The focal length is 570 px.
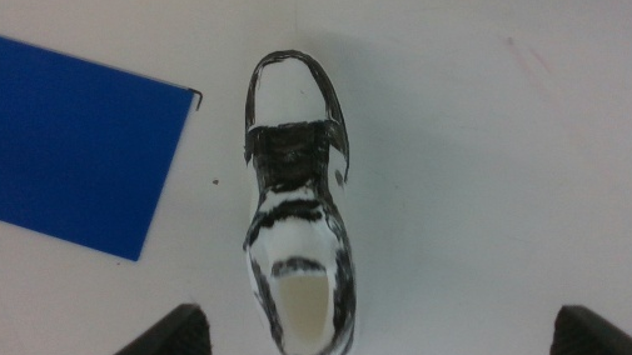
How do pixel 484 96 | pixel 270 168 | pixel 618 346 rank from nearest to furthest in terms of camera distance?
1. pixel 618 346
2. pixel 270 168
3. pixel 484 96

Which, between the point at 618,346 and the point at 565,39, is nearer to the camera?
the point at 618,346

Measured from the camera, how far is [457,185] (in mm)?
315

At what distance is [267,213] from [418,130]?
11.9 cm

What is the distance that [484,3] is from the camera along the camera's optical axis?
1.082 feet

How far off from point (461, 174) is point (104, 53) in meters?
0.22

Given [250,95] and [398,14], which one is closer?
[250,95]

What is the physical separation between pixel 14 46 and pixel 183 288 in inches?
6.72

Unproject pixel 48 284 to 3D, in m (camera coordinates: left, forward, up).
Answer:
(0.146, 0.319, -0.059)

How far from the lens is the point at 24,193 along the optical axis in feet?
1.07

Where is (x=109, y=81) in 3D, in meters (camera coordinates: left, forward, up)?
(0.117, 0.334, 0.054)

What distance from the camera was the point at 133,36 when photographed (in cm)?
34.1

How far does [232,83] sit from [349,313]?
0.16 meters

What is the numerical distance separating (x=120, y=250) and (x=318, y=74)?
0.479ft

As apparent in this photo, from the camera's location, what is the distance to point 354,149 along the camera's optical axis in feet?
1.06

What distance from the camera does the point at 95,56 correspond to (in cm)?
33.9

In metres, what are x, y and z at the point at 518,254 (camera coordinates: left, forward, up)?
(-0.112, 0.307, -0.043)

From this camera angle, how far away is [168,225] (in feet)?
1.06

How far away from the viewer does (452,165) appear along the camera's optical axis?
317 mm

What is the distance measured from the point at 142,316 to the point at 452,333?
0.557ft

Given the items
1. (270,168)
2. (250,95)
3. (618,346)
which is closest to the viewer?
(618,346)

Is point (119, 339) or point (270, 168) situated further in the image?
point (119, 339)

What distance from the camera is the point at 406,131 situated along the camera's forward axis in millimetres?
322
